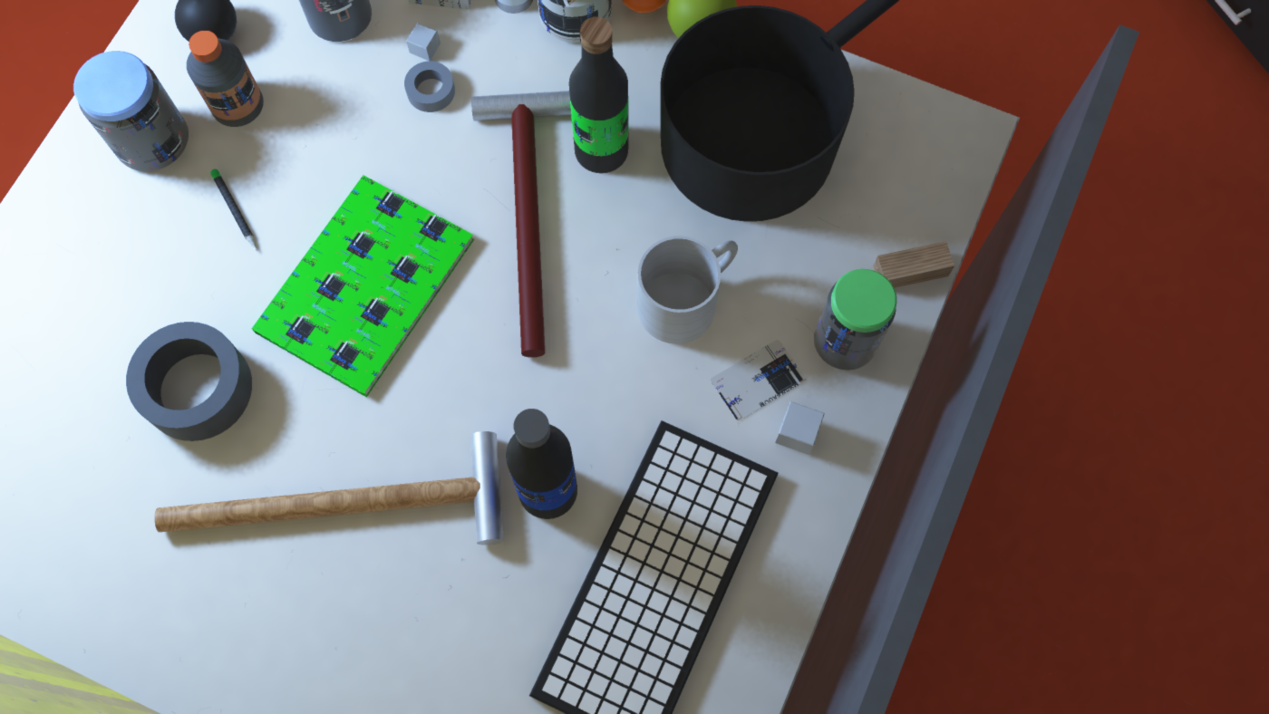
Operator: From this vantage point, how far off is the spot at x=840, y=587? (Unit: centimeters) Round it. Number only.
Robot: 168
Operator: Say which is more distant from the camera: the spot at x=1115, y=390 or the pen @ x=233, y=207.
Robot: spot at x=1115, y=390
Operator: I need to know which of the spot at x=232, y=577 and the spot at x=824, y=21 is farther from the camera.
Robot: spot at x=824, y=21
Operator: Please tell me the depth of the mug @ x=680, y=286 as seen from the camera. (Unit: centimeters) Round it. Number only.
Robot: 137
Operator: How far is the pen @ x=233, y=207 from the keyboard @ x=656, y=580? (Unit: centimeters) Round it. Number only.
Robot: 61
